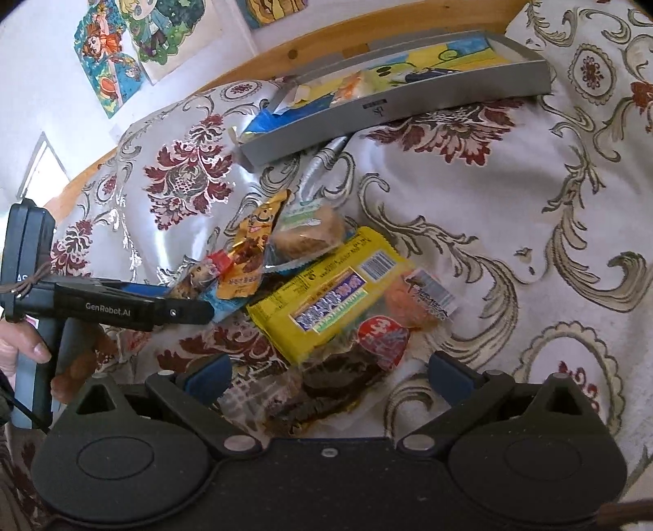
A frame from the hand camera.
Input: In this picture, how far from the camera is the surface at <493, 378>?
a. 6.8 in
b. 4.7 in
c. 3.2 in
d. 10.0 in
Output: c
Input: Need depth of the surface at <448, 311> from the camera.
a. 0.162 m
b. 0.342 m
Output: a
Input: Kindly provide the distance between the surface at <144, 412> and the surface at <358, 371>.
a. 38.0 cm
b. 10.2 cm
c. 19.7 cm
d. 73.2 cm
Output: b
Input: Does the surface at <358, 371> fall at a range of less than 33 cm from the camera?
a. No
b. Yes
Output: b
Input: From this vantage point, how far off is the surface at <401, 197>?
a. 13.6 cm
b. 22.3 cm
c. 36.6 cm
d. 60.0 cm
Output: b
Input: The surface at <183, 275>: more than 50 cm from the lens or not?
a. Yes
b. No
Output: b
